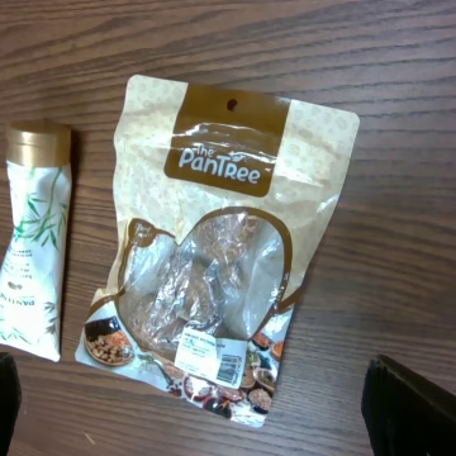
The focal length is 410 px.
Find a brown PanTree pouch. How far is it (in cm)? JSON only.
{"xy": [233, 156], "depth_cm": 26.6}
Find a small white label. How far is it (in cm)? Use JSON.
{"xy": [210, 359], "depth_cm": 29.2}
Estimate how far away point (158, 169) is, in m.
0.277
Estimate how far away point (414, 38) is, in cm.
23.7
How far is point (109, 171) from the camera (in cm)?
32.9
